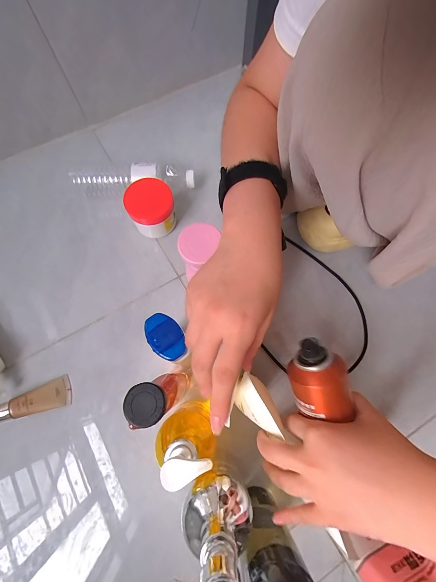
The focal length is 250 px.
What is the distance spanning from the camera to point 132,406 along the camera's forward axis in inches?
9.16

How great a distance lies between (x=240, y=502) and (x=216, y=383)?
0.602 feet

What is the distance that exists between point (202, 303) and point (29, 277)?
0.41 metres

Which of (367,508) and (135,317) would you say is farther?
(135,317)

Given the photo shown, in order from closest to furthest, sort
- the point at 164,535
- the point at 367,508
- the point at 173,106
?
the point at 367,508 < the point at 164,535 < the point at 173,106

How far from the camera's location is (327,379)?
8.00 inches

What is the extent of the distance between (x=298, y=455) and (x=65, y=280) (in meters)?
0.45

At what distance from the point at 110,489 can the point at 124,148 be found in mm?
620

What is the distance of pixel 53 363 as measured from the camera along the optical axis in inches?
15.84

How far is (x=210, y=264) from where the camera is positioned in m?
0.21

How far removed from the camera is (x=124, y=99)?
603 mm

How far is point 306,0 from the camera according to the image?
19.1cm

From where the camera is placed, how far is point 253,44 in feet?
1.56

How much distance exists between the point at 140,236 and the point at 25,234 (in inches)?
7.95

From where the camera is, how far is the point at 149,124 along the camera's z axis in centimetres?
57.4

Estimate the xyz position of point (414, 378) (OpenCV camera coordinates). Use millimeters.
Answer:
(316, 142, 407)

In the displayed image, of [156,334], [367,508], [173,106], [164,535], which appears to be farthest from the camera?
[173,106]

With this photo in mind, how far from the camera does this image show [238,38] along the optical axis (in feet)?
2.27

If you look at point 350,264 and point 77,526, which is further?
point 350,264

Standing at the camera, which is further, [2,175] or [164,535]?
[2,175]

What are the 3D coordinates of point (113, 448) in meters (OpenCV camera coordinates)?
(-0.154, 0.232, 0.373)

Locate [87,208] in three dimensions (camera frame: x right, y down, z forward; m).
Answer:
(-0.254, -0.160, 0.492)

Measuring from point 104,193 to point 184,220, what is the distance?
0.16 metres
